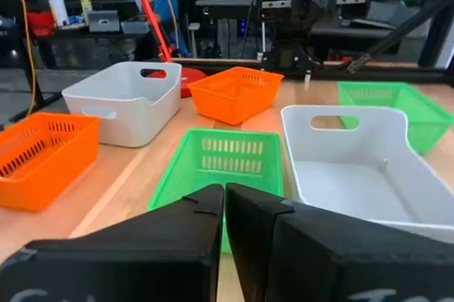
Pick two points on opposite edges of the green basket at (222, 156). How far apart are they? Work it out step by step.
Physical span ≈ 12.8 cm
Edge pixels: (166, 170), (281, 157)
Span in the image = √((281 - 166)² + (170 - 157)²) = 116 px
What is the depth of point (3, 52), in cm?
361.1
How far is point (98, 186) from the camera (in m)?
0.359
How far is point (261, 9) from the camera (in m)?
0.527
